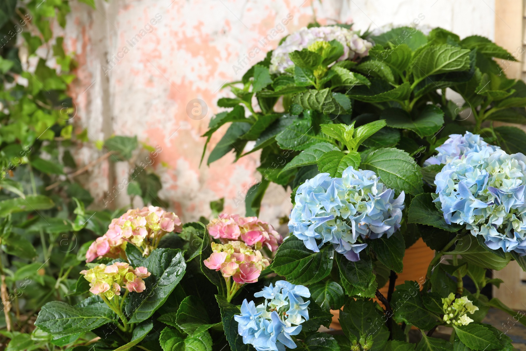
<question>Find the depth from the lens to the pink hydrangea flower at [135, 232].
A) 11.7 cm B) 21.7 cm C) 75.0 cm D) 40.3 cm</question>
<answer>C</answer>
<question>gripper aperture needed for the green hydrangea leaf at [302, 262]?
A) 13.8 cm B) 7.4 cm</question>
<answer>B</answer>
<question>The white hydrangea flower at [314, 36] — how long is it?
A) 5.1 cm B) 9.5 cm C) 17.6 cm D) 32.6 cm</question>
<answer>C</answer>
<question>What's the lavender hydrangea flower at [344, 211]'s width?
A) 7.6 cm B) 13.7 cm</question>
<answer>B</answer>
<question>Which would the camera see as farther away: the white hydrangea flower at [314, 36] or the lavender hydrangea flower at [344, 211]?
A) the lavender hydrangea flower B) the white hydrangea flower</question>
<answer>B</answer>
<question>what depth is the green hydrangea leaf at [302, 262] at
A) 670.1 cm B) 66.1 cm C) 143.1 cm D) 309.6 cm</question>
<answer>B</answer>
